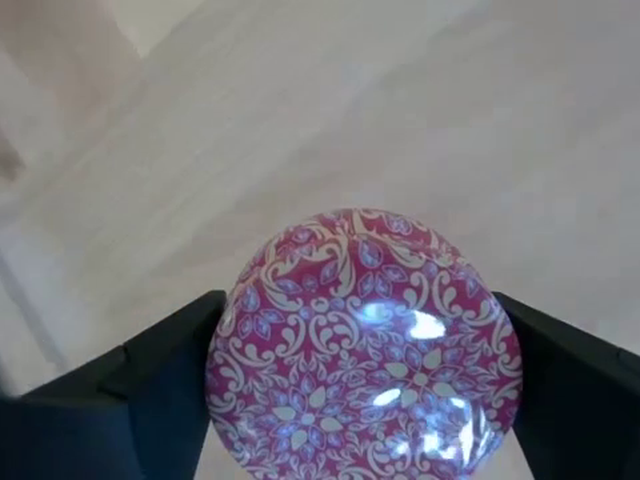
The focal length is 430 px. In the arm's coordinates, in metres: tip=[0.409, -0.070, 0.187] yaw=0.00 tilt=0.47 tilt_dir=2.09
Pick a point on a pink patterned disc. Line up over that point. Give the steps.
Pink patterned disc: at (366, 355)
Spot straight below the gripper: (360, 311)
Error right in the picture ~ 0.006 m
Error up in the picture ~ -0.004 m
Picture right, in the arm's axes = (cos(yaw), sin(yaw)) = (cos(0.00), sin(0.00)) = (1.000, 0.000)
Picture up, in the arm's axes = (-sin(yaw), cos(yaw)) = (0.000, 1.000)
Move = error right * picture right + error up * picture up = 0.006 * (1.000, 0.000) + (-0.004) * (0.000, 1.000) = (0.006, -0.004) m
Goal = tip + move = (0.409, -0.070) + (0.006, -0.004) = (0.415, -0.074) m
Distance to move = sqrt(0.006**2 + (-0.004)**2) = 0.007 m
Lined up before moving (within 0.02 m)? 0.007 < 0.02, so yes
